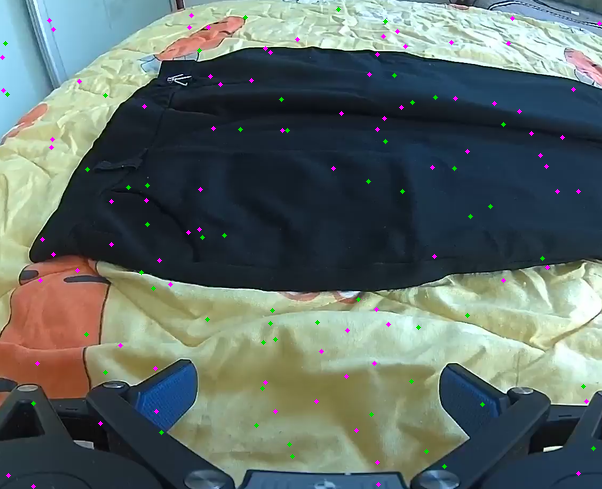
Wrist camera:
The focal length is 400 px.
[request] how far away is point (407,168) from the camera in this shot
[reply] Maybe 10.0 in.
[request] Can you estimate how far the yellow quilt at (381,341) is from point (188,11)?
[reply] Close to 30.8 in.
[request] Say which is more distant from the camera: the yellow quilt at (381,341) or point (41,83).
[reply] Point (41,83) is the more distant one.
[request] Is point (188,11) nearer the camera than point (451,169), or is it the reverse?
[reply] Point (451,169), I think.
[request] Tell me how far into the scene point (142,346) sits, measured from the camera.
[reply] I'd estimate 6.5 in.
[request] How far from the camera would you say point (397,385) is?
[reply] Looks like 6.0 in.
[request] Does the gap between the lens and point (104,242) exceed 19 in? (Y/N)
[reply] N
